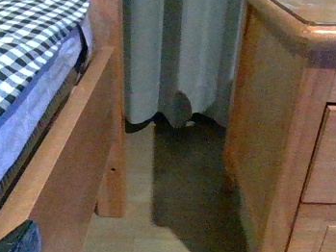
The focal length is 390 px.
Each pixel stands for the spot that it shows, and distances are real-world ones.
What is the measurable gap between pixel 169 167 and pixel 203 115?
30.4cm

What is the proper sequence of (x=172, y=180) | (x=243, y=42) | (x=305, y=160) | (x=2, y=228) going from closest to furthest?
1. (x=2, y=228)
2. (x=305, y=160)
3. (x=243, y=42)
4. (x=172, y=180)

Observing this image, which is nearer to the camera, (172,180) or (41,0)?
(41,0)

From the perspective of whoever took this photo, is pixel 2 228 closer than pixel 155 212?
Yes

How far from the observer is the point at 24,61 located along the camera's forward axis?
32.5 cm

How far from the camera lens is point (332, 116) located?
0.46 m

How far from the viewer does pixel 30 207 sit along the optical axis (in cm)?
26.5

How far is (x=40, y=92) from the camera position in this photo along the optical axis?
1.163 ft

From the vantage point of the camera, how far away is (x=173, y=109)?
1148 millimetres

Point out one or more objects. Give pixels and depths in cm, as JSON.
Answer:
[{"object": "nightstand", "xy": [282, 102], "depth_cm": 49.6}]

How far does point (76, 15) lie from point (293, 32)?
0.26 m

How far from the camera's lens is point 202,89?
3.654 feet

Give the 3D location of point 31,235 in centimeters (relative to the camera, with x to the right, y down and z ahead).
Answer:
(-3.4, 2.7, 9.3)

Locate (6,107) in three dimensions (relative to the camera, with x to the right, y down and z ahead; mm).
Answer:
(-118, -14, 278)

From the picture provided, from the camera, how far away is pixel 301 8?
48.6 cm

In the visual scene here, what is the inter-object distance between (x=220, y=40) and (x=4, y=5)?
67.7 cm

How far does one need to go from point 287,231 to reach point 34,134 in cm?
38.0

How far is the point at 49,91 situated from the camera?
378mm
